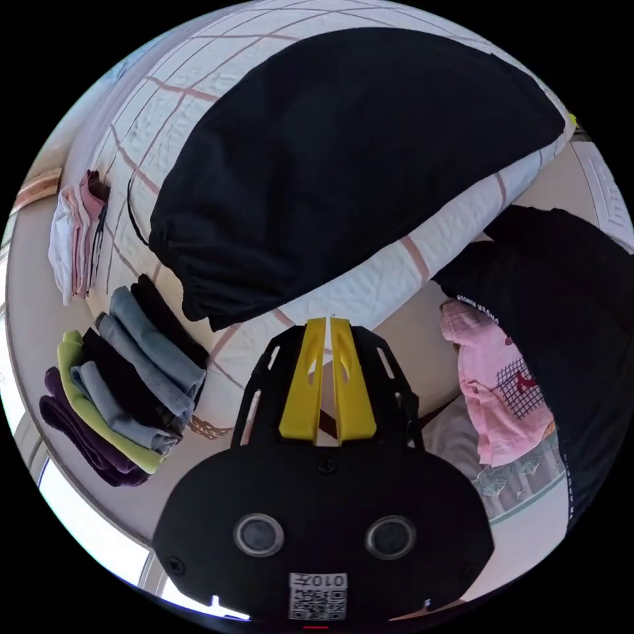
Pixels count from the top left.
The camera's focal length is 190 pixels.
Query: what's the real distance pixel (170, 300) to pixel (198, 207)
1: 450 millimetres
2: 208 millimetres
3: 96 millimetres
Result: 2
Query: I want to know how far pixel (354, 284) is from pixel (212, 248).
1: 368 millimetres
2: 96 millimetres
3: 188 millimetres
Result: 3
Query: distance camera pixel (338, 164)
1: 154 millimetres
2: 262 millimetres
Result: 1
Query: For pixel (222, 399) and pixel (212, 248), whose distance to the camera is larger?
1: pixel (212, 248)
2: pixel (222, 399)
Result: 2
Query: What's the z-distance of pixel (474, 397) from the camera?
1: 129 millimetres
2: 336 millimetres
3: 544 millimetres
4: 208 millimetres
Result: 3
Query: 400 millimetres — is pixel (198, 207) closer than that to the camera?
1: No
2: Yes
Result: 2
